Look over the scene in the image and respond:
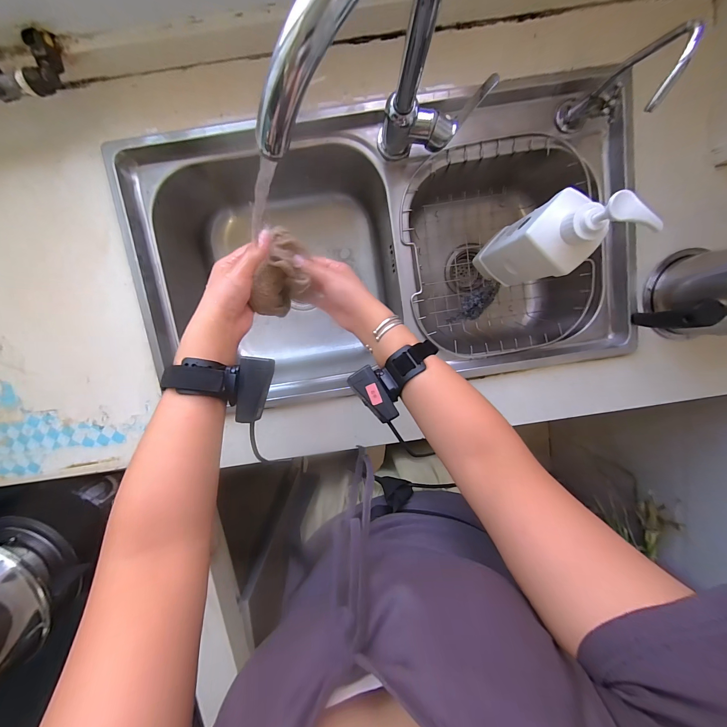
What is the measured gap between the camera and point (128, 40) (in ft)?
1.318

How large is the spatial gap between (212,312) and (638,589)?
1.262 feet

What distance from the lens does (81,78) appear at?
404mm

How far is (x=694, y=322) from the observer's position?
38.8 centimetres

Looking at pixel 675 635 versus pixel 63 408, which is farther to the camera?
pixel 63 408

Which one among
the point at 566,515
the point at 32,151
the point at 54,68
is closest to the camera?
the point at 566,515

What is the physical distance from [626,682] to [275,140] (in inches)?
13.94

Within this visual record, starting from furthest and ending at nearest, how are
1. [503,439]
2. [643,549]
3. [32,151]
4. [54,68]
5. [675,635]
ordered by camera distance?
[643,549] > [32,151] > [54,68] > [503,439] > [675,635]

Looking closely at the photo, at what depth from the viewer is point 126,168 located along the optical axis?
44.4 centimetres

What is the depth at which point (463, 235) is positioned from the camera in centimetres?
70.4

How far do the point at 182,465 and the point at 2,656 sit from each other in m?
0.507

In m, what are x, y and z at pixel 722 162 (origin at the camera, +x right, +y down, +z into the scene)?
(0.518, -0.290, 0.444)

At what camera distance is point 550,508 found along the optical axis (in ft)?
0.752

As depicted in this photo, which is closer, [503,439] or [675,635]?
[675,635]

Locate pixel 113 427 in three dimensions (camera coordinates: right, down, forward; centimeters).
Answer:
(-41.0, 10.4, 50.4)

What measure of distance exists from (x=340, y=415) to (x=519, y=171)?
0.507m

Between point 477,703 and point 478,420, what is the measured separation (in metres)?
0.200

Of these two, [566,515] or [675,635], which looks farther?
[566,515]

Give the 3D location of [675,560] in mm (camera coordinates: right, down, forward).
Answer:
(852, 539, 839)

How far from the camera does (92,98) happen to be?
1.403 feet

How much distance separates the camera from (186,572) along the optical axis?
247 mm

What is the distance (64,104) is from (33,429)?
484mm

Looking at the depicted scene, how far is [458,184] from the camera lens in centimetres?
52.5
